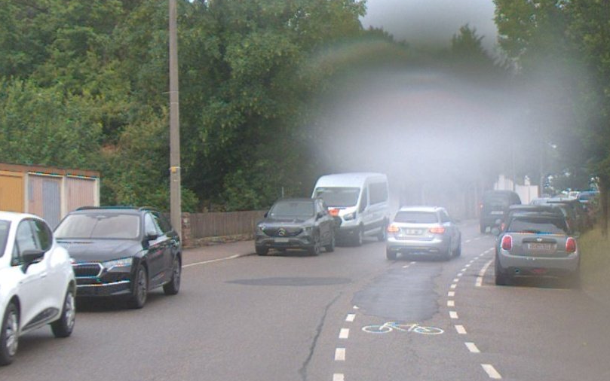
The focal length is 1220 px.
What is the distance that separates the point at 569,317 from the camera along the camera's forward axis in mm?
18987

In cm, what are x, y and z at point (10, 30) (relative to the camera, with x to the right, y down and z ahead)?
(-1450, -754, 6010)

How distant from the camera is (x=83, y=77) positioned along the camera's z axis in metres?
58.8

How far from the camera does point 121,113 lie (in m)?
56.9

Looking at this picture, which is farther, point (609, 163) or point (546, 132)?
point (546, 132)

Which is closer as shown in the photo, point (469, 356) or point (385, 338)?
point (469, 356)

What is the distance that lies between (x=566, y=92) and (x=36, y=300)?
1712 cm

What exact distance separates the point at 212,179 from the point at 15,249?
37.5m

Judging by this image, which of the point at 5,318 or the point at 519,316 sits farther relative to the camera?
the point at 519,316

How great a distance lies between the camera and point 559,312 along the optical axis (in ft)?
64.5

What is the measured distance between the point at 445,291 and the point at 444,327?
7.04m

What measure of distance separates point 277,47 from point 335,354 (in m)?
33.1

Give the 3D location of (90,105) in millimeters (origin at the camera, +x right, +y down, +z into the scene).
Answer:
(-9549, -3628, 54133)

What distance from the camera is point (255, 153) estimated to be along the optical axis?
170 feet

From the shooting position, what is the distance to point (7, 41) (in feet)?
198

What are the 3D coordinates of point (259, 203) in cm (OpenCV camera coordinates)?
(-181, 52, 4863)

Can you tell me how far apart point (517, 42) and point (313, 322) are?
11107 millimetres

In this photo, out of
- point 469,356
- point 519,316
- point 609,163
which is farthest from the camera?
point 609,163

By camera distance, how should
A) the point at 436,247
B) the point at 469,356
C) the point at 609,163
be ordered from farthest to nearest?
the point at 436,247 → the point at 609,163 → the point at 469,356

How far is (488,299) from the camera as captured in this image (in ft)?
72.4

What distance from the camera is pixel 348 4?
4880cm

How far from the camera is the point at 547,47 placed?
25.4m

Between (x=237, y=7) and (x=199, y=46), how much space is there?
256 cm
